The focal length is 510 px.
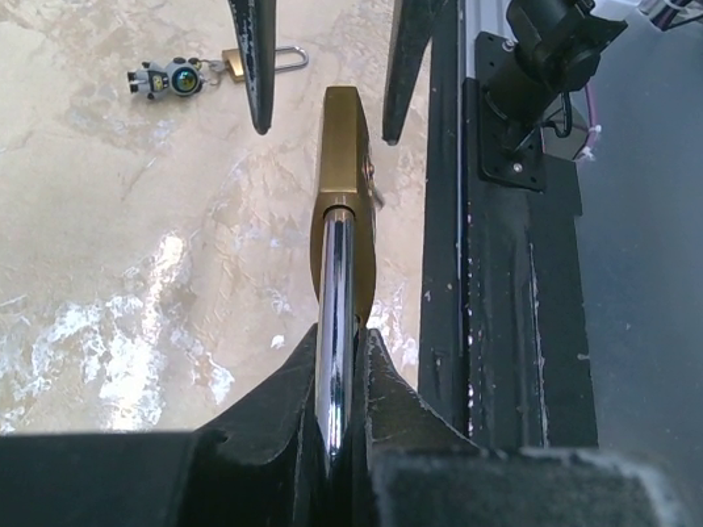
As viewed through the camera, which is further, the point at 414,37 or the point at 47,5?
the point at 47,5

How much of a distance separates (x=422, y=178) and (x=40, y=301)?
0.311 metres

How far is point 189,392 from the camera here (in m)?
0.336

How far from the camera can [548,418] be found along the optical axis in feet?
1.282

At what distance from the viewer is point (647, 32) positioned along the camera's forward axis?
2.186 ft

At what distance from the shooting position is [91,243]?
35.8 cm

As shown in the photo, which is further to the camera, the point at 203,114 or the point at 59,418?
the point at 203,114

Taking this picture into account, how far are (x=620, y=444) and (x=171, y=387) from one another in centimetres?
34.3

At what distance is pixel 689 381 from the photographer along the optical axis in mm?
442

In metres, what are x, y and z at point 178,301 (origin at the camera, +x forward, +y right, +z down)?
(0.358, -0.119, 0.026)

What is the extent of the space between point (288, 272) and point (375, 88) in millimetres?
216

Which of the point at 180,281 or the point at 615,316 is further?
the point at 615,316

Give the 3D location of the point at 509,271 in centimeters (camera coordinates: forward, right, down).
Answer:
(44.1, 13.8, 0.7)

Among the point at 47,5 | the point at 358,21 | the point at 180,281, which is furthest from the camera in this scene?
the point at 358,21

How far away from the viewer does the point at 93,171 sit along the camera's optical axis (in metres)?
0.379

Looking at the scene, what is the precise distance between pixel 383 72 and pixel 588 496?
51.5 centimetres

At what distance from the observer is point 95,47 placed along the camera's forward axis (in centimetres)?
42.3

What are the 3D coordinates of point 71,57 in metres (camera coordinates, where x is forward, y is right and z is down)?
(0.413, -0.224, -0.165)

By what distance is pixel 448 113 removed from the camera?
510 mm

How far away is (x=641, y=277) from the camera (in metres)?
0.478

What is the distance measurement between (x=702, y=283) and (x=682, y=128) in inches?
8.46

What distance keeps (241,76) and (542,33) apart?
25.5 centimetres

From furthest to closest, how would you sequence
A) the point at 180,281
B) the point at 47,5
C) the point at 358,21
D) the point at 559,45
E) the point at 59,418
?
the point at 358,21, the point at 47,5, the point at 559,45, the point at 180,281, the point at 59,418
